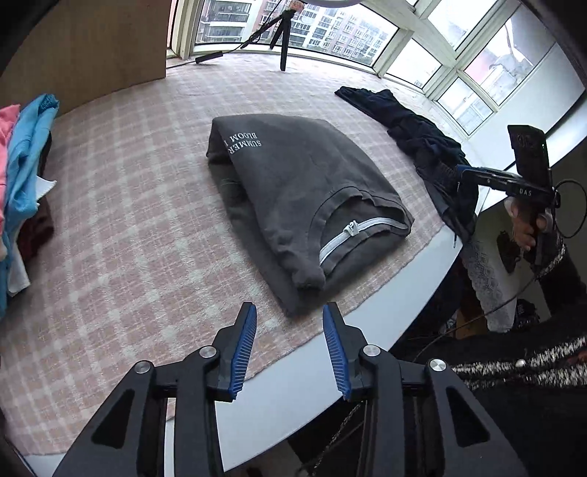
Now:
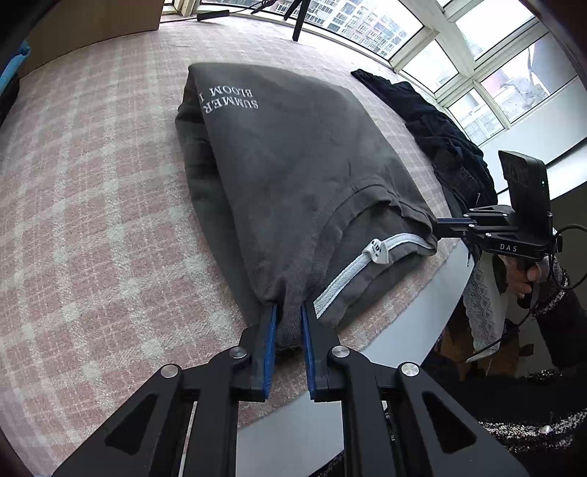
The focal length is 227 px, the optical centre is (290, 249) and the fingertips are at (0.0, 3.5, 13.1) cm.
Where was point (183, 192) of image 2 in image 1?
[222, 214]
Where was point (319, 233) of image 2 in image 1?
[309, 224]
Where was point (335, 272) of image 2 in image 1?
[324, 244]
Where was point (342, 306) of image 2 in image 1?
[331, 262]
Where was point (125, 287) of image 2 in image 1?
[192, 275]
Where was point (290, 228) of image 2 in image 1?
[292, 224]
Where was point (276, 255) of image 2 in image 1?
[285, 245]
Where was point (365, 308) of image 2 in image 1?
[352, 280]
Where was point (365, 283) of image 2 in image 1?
[347, 249]
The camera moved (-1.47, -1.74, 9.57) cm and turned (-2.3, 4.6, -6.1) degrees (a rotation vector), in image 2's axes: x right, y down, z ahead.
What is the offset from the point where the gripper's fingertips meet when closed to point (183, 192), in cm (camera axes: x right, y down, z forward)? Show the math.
In image 1: (222, 214)
Lens distortion: too large to triangulate
Depth by eye: about 15.3 cm
Right of the camera: about -8.0 cm
Down from the camera: about -4.3 cm
From the fingertips = (right, down, depth) - fingertips = (-8.0, -4.3, 15.3) - (0.0, 3.5, 13.1) = (-8.0, -7.8, 2.2) cm
Between the fingers? no
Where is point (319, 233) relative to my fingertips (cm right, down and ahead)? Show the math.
In image 1: (309, 224)
Lens distortion: small
With the camera's turn undone = (309, 224) rotated by (2.3, -4.6, 6.1) degrees = (294, 216)
Disparity in x = 294 - 319 = -25 px
Pixels from centre = 294 - 290 = 4 px
Depth = (focal length * move right - pixels from centre * move ahead) / disparity = (227 * (-1.47) - 4 * 9.57) / (-25) = (-333.69 - 38.28) / (-25) = -371.97 / (-25) = 14.9 cm
Right of the camera = (x - centre x) * depth / focal length = (319 - 290) * 14.9 / 227 = 1.9 cm
Down from the camera = (y - centre y) * depth / focal length = (233 - 249) * 14.9 / 227 = -1.1 cm
From the fingertips = (right, down, depth) - fingertips = (1.9, -1.1, 14.9) - (0.0, 3.5, 13.1) = (1.9, -4.6, 1.8) cm
Between the fingers? no
